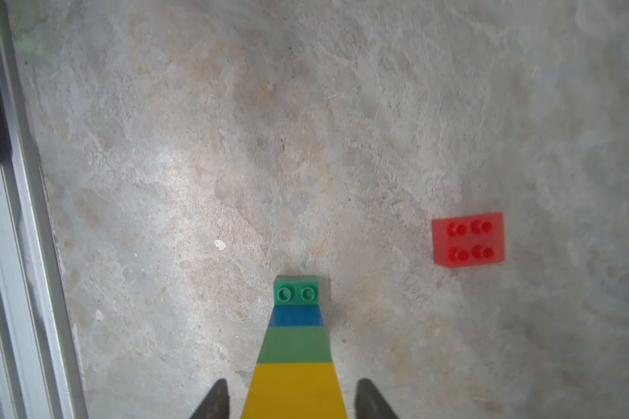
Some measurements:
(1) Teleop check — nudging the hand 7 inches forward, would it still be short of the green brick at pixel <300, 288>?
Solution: No
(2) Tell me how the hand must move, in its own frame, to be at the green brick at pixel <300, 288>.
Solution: Right: 0.1 inches / down: 1.1 inches / forward: 3.5 inches
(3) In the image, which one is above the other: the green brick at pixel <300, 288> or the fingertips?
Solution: The green brick at pixel <300, 288>
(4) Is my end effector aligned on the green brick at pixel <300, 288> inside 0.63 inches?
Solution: No
